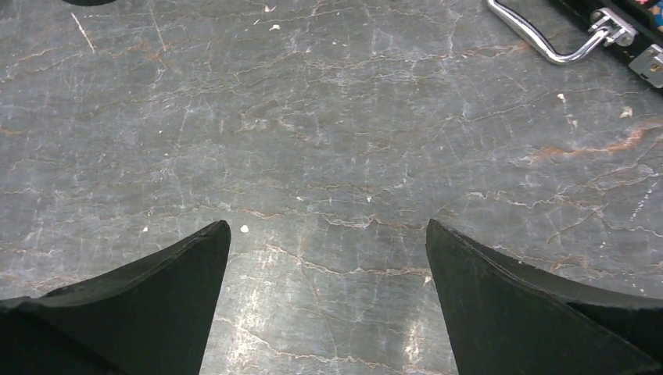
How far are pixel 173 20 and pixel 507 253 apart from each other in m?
0.396

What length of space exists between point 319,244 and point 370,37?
19.8 centimetres

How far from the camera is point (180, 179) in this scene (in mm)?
317

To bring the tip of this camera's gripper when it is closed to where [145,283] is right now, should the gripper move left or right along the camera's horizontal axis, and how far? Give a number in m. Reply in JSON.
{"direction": "left", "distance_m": 0.044}

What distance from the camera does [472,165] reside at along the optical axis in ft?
0.900

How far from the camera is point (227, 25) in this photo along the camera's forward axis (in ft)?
1.142

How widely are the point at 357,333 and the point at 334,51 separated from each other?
0.250 m

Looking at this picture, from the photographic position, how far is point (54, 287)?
1.030 feet

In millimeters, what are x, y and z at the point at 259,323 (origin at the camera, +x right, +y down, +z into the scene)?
(-58, 110, 275)

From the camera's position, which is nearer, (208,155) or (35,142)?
(208,155)

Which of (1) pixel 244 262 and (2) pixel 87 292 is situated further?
(1) pixel 244 262

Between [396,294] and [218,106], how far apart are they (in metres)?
0.237

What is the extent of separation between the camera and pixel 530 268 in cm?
9.2

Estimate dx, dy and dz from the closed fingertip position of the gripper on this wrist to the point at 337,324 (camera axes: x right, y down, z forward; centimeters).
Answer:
(0.7, 9.0, 11.5)

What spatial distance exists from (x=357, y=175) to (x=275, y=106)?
0.103 metres

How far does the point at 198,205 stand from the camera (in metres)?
0.308

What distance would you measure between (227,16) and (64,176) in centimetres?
23.5

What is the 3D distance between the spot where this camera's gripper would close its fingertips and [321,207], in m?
0.138

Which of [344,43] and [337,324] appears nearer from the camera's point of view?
[337,324]

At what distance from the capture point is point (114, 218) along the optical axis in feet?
1.048

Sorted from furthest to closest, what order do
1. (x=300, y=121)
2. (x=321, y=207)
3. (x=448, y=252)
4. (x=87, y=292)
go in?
(x=300, y=121) > (x=321, y=207) > (x=448, y=252) > (x=87, y=292)

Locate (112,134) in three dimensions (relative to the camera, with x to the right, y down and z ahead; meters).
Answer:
(-0.221, -0.055, 0.341)

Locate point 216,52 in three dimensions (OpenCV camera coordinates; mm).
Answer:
(-116, -139, 343)

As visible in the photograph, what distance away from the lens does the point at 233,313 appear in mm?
280

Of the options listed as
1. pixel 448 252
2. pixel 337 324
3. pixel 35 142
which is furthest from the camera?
pixel 35 142

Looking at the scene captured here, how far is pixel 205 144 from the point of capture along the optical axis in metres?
0.320

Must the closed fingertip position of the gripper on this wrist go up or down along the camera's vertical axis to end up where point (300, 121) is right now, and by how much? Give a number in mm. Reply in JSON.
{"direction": "up", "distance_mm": 79}
